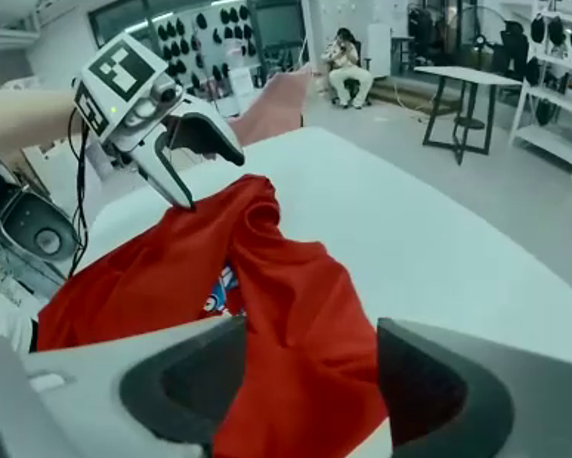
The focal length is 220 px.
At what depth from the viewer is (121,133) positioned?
7.89 inches

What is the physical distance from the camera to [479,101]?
8.038 feet

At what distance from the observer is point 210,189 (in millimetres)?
443

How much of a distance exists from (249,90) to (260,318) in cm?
387.4

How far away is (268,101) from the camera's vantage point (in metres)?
1.314

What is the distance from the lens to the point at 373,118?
8.586 feet

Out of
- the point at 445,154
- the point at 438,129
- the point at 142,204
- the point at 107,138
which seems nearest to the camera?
the point at 107,138

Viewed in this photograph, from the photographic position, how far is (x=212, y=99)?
11.656 ft

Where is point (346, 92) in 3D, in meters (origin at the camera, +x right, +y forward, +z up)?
(0.910, 3.001, 2.111)

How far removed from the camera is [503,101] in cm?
218.0

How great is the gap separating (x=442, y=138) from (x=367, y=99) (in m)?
1.768

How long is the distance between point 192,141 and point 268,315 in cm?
24.3

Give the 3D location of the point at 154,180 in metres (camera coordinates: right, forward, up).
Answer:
(-0.142, 0.221, 0.049)

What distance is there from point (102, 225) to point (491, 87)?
2.561 meters

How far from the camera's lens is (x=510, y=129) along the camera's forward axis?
1.860 metres

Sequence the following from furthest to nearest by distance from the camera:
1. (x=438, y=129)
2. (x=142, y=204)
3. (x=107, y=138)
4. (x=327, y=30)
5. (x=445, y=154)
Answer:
(x=327, y=30)
(x=438, y=129)
(x=445, y=154)
(x=142, y=204)
(x=107, y=138)

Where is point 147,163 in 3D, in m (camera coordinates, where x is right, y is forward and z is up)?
(-0.150, 0.215, 0.068)

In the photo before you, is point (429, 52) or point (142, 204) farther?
point (429, 52)

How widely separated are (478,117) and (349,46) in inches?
82.61

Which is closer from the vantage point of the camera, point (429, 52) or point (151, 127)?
point (151, 127)

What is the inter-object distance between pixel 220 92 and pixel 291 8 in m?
2.067

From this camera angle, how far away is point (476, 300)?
0.178m

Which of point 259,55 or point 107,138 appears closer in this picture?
point 107,138
